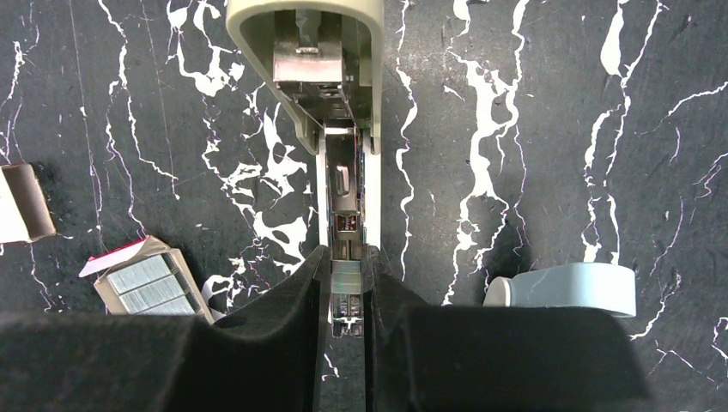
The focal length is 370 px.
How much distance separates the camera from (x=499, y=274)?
193 millimetres

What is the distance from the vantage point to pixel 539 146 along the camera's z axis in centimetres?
17.5

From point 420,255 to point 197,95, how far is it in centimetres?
13.3

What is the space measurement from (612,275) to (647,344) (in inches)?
4.64

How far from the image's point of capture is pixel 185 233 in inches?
7.60

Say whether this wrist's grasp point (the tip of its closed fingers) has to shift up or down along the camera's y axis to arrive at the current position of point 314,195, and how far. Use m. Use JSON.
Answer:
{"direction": "up", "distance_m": 0.025}

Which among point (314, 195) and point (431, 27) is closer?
point (431, 27)

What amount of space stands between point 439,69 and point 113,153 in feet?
0.54

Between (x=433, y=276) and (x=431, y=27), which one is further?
(x=433, y=276)

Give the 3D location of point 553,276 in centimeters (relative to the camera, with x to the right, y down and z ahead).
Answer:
(7.2, 2.6, 14.1)

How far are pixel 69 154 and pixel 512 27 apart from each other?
0.723ft

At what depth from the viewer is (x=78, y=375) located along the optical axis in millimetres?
30

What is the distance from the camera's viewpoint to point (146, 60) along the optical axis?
0.17 meters

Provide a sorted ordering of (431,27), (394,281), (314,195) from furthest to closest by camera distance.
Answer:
(314,195) > (431,27) > (394,281)

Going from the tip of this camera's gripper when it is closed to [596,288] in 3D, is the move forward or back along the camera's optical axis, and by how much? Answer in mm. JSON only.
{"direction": "back", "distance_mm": 26}

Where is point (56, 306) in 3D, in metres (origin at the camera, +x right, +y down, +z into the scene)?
(-0.174, 0.055, 0.207)

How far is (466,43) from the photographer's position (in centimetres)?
16.5

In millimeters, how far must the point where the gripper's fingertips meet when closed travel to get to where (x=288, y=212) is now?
52

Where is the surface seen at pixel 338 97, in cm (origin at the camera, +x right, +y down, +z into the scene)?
(-0.7, -3.0, 9.8)

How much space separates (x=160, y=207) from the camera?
19.0 cm

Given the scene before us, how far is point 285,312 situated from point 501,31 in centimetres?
15.2

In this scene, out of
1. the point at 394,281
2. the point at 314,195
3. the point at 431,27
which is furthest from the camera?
the point at 314,195

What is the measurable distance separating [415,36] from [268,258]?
130 mm

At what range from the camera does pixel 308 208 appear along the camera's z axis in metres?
0.19

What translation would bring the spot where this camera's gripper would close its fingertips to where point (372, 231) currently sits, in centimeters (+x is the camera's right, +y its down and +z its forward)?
(1.1, -0.8, 1.8)

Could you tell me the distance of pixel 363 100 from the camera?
4.18 inches

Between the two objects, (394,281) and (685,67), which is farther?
(685,67)
